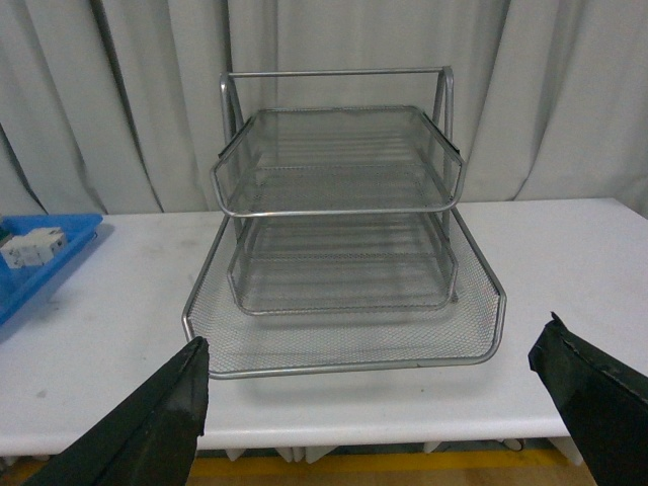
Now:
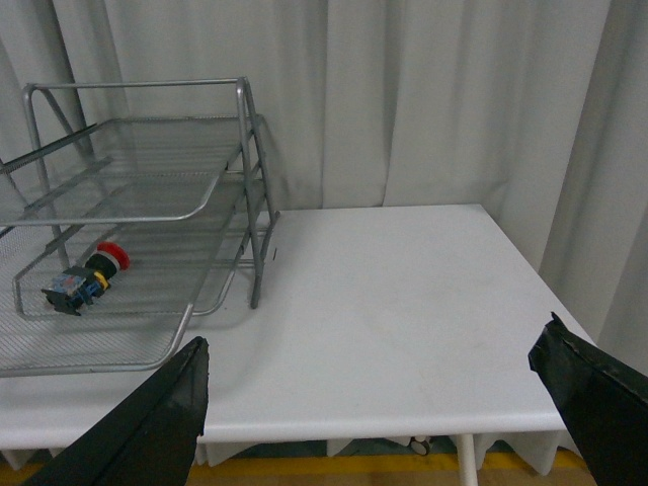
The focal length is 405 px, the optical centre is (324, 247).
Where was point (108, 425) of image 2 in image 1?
on the gripper
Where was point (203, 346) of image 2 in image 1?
on the gripper
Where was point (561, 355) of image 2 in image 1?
on the gripper
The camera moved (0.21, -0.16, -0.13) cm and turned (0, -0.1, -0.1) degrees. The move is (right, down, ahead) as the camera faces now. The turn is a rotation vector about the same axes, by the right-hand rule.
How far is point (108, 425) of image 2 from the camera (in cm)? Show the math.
Same point in image 1: it moves with the camera, so can't triangulate
Depth by eye ~ 7.1 cm
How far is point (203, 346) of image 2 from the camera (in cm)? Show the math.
Same point in image 1: it moves with the camera, so can't triangulate
Depth by eye ~ 9.6 cm
